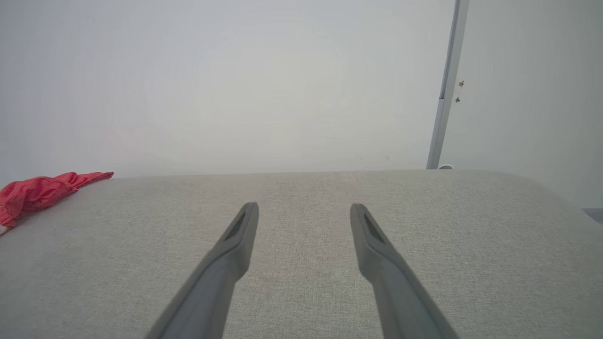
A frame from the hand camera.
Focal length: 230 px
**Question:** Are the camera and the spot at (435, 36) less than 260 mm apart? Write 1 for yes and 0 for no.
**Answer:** 0

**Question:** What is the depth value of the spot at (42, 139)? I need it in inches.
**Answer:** 26.3 in.

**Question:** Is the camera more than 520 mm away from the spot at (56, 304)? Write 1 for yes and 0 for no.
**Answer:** 0

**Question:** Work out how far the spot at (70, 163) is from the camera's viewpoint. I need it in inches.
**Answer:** 27.5 in.

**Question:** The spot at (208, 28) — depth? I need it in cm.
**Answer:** 49.5 cm.

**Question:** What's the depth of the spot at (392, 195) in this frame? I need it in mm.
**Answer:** 355 mm.

